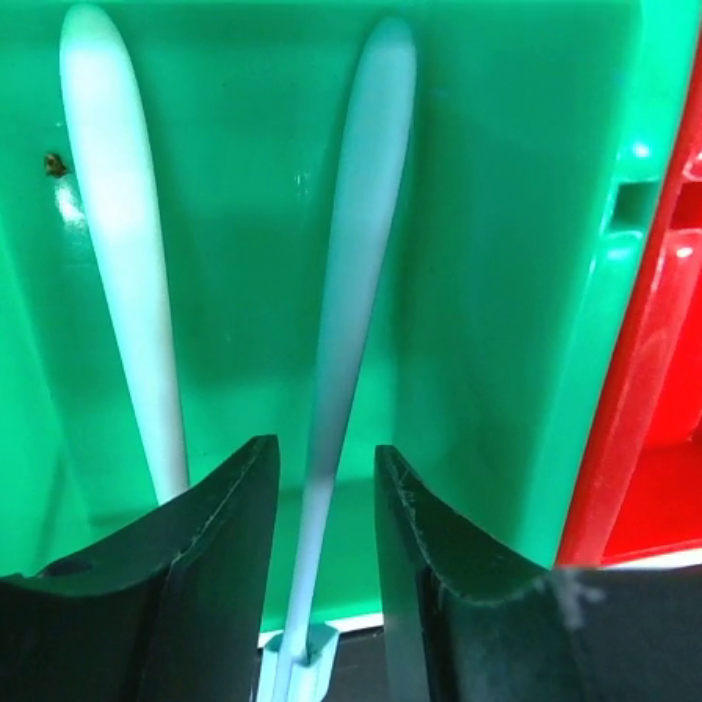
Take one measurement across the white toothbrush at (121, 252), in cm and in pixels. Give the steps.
Actual size ≈ 1.4 cm
Opposite edges: (97, 257), (161, 246)
Apparent size = √((161 - 97)² + (257 - 246)²) = 65 px
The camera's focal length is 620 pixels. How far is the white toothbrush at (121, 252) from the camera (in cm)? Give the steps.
Depth = focal length × actual size / apparent size = 620 × 1.4 / 65 = 13.4 cm
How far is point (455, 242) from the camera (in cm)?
13.5
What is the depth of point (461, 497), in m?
0.148
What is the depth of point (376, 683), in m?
0.277
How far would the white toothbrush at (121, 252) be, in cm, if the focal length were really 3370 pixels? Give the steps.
Depth = focal length × actual size / apparent size = 3370 × 1.4 / 65 = 72.6 cm
